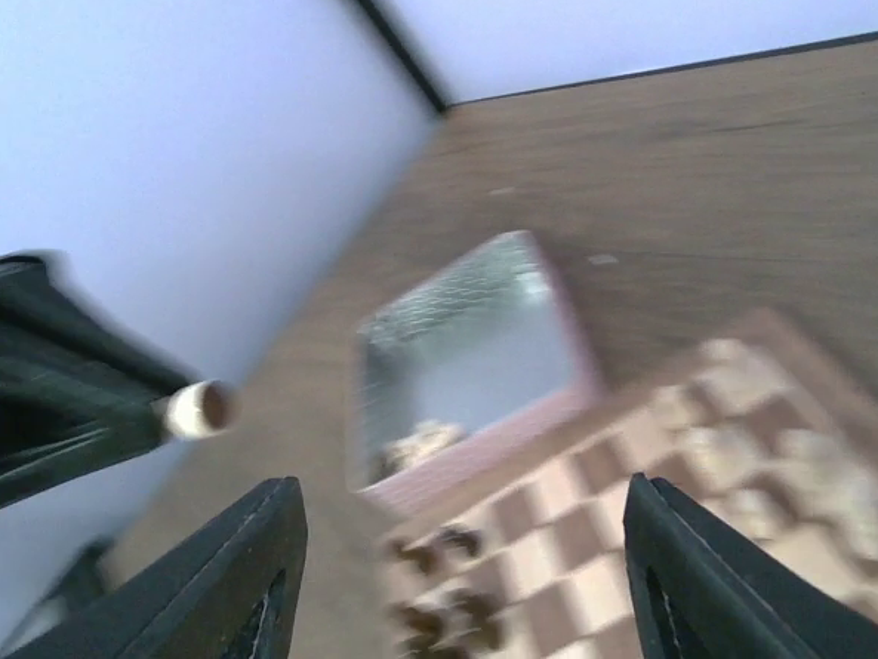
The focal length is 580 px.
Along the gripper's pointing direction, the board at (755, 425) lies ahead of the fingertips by 6.7 inches.
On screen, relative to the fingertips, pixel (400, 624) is lower.
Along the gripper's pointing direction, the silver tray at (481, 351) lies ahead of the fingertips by 13.5 inches.
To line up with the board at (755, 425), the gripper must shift right.
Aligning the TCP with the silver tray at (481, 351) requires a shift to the right.
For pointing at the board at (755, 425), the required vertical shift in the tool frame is down.
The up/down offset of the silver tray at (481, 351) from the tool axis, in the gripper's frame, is 6.5 inches down.
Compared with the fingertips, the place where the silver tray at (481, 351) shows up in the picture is higher.
